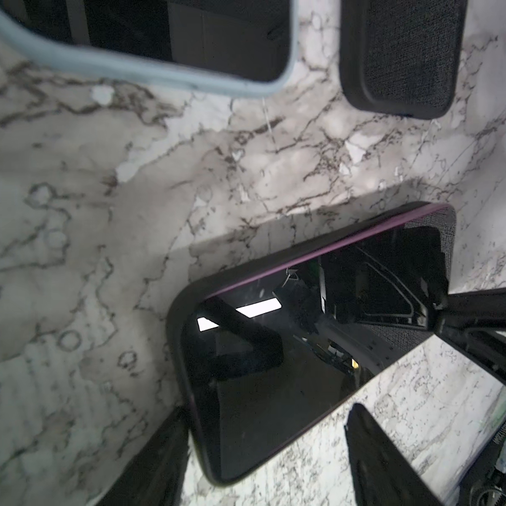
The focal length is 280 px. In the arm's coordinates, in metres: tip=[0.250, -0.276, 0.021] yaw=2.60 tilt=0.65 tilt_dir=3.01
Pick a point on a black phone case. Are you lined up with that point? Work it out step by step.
Black phone case: pixel (402, 37)
Spot straight below the gripper: (251, 410)
Offset right in the image ≈ 0.073 m
Offset up in the image ≈ 0.125 m
Image right, in the arm's axes = (cos(yaw), sin(yaw)) = (cos(2.60), sin(2.60)) = (-0.857, 0.516)
Image up, in the arm's axes = (-sin(yaw), cos(yaw)) = (-0.516, -0.857)
Move = offset right * image right + offset up * image up = 0.073 * (-0.857, 0.516) + 0.125 * (-0.516, -0.857) = (-0.127, -0.069) m
Target = tip + move = (0.250, -0.276) + (-0.127, -0.069) = (0.123, -0.345) m
Length of the move = sqrt((-0.127)^2 + (-0.069)^2) = 0.145 m
Lined up (within 0.02 m)? 0.145 >= 0.02, so no
